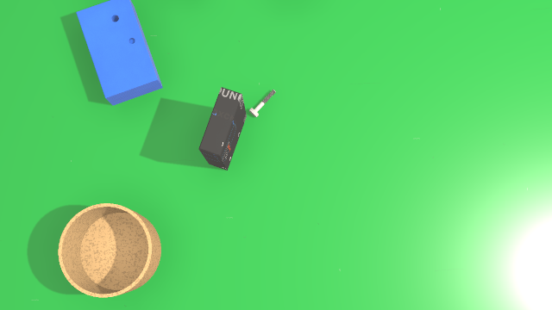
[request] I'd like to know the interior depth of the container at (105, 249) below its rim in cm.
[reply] 5.1
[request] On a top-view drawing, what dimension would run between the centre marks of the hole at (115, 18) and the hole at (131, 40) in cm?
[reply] 2.7
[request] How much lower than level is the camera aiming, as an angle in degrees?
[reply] 81
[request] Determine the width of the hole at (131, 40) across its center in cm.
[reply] 0.6
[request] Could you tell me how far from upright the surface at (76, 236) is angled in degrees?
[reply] 2
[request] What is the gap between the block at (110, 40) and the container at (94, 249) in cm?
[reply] 9.8
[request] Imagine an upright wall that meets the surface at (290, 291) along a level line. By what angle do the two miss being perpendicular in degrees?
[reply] 0
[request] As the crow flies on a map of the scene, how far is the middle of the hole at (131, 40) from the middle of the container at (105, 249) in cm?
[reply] 19.0
